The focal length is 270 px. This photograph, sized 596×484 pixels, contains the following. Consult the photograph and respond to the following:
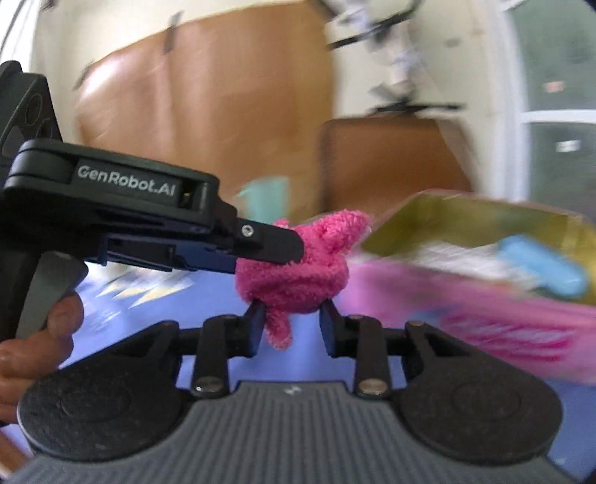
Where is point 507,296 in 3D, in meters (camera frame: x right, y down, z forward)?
(0.152, 0.040, 0.147)

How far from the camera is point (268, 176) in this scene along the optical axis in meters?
0.64

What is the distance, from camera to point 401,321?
21.2cm

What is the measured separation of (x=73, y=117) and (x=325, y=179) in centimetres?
82.5

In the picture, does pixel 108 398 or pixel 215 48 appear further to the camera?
pixel 215 48

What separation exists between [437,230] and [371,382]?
1.440 feet

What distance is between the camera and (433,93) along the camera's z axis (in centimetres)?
52.1

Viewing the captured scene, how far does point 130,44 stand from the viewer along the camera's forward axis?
0.55 m

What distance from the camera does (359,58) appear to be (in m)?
0.52

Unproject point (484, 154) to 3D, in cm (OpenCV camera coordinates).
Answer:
(48.4, -21.0, 54.7)

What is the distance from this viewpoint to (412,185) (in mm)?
560

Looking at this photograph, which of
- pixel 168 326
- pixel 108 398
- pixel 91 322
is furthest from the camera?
pixel 91 322

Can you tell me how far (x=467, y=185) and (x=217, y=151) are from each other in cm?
60.2

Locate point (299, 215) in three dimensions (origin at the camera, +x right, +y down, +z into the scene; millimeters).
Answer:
(22, -54, 651)

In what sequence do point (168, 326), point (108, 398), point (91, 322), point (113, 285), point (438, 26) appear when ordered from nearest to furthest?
point (108, 398), point (168, 326), point (91, 322), point (113, 285), point (438, 26)

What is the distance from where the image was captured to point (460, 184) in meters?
0.55

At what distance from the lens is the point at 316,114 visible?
1.891ft

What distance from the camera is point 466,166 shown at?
1.750 feet

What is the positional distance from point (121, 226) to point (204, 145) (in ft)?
1.99

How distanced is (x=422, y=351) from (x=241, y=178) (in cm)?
62.6

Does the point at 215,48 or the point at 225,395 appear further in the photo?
the point at 215,48

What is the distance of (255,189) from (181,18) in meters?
0.53

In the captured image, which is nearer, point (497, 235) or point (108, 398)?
point (108, 398)
